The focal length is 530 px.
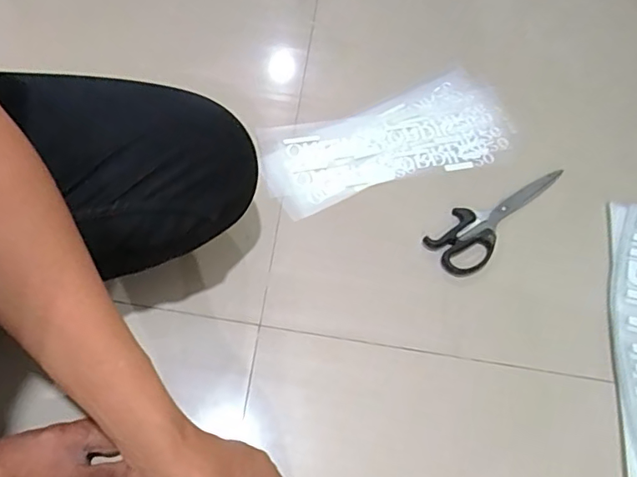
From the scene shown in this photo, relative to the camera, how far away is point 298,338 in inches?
20.65

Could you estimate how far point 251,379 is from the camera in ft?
1.711

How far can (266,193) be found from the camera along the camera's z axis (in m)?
0.590

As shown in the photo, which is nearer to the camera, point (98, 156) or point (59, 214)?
point (59, 214)

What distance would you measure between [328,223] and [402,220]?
0.081 metres

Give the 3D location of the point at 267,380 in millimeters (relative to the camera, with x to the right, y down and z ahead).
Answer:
(-51, 142, 523)

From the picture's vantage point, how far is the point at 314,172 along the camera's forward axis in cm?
61.2

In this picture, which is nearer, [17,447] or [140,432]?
[140,432]

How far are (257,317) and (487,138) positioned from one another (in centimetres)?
35.7

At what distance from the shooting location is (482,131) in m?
0.663

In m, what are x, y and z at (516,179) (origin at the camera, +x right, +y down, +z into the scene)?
(0.226, -0.068, 0.623)

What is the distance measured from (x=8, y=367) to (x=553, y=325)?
57.7 cm

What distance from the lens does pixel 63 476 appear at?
41.1 centimetres

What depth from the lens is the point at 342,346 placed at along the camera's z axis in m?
0.525

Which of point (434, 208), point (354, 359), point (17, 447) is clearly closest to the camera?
point (17, 447)

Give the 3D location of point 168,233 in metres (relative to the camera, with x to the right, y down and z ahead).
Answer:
(-0.122, -0.004, 0.422)

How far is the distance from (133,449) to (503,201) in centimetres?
45.8

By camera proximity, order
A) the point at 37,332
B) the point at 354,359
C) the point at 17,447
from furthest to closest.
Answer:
the point at 354,359 > the point at 17,447 > the point at 37,332

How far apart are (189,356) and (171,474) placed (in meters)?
0.180

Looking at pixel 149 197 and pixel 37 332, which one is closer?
pixel 37 332

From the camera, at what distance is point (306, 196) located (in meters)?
0.596

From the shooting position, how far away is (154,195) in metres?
0.402

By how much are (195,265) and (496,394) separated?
1.072ft
